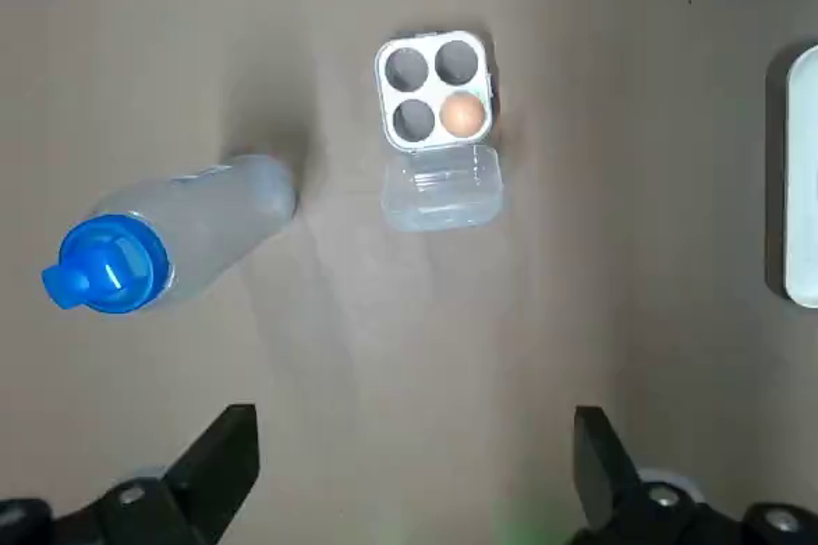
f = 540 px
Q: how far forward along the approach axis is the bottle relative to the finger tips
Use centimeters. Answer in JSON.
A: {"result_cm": 18.7}
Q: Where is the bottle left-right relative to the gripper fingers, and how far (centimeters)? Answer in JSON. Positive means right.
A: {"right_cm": -17.4}
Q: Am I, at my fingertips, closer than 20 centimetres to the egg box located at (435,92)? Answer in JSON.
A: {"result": false}
